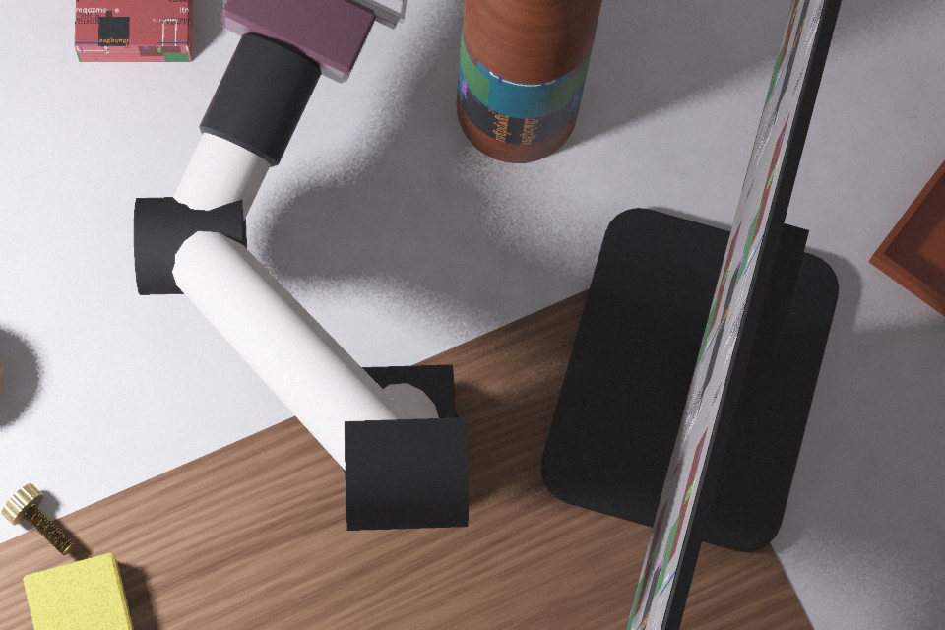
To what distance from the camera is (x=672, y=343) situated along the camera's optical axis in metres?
1.68

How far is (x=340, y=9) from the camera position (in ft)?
5.18

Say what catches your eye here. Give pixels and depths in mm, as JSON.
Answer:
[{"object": "monitor", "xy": [661, 346], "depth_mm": 1682}]

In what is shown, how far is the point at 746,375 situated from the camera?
5.068 feet

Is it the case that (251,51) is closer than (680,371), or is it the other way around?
(251,51)

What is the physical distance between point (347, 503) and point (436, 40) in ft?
1.61

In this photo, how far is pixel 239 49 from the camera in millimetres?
1584

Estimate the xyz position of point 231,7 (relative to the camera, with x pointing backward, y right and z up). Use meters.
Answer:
(-1.572, -0.157, 0.200)

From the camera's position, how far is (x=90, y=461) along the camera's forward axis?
5.436ft

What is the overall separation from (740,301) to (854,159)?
0.46 metres

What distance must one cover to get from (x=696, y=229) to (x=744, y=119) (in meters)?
0.10

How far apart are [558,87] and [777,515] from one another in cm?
33.0

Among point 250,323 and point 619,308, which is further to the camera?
point 619,308

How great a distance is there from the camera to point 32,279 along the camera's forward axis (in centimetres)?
169.1

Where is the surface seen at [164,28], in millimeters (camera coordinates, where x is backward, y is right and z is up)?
(-1714, -218, 204)

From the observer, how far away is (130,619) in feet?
5.28

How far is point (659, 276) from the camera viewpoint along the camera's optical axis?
1.70 m
